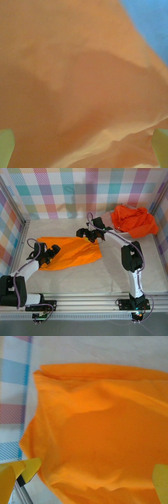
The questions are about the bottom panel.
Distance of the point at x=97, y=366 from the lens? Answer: About 245 mm.
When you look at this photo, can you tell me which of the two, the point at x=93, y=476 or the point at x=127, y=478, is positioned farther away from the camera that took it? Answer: The point at x=93, y=476.
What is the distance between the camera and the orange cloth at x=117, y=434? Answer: About 205 mm.
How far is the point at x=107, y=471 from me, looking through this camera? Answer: About 204 mm.
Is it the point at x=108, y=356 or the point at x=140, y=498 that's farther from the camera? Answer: The point at x=108, y=356.
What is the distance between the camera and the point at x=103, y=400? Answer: About 215 mm.
